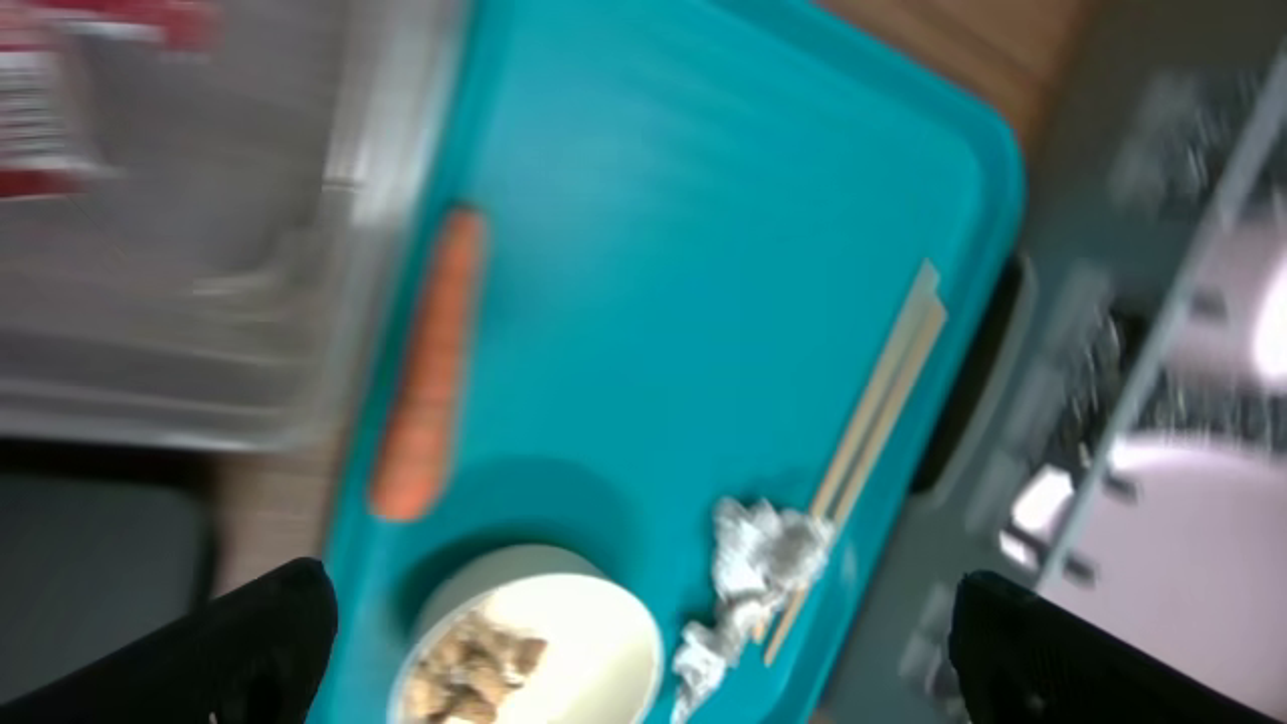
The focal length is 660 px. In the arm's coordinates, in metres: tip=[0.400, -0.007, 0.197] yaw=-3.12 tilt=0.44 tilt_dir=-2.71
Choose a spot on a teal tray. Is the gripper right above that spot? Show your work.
Teal tray: pixel (720, 169)
Where the gripper would land: (460, 326)
Offset right in the image ≈ 0.121 m
Offset up in the image ≈ 0.060 m
Image right, in the arm's axes = (cos(yaw), sin(yaw)) = (cos(-3.12), sin(-3.12)) = (-1.000, -0.022)
Image up, in the arm's axes = (-sin(yaw), cos(yaw)) = (0.022, -1.000)
Move = offset right * image right + offset up * image up = 0.121 * (-1.000, -0.022) + 0.060 * (0.022, -1.000) = (-0.120, -0.063) m
Target = tip + move = (0.400, -0.007) + (-0.120, -0.063) = (0.280, -0.070) m
Length of the move = sqrt((-0.120)^2 + (-0.063)^2) = 0.136 m
Lined up (within 0.02 m)? 0.136 >= 0.02, so no
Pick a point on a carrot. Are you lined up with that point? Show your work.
Carrot: pixel (413, 465)
Where the gripper would land: (460, 326)
Offset right in the image ≈ -0.023 m
Offset up in the image ≈ -0.052 m
Image right, in the arm's axes = (cos(yaw), sin(yaw)) = (cos(-3.12), sin(-3.12)) = (-1.000, -0.022)
Image up, in the arm's axes = (-sin(yaw), cos(yaw)) = (0.022, -1.000)
Move = offset right * image right + offset up * image up = -0.023 * (-1.000, -0.022) + (-0.052) * (0.022, -1.000) = (0.022, 0.053) m
Target = tip + move = (0.400, -0.007) + (0.022, 0.053) = (0.422, 0.046) m
Length of the move = sqrt(0.022^2 + 0.053^2) = 0.057 m
Lined up (within 0.02 m)? 0.057 >= 0.02, so no
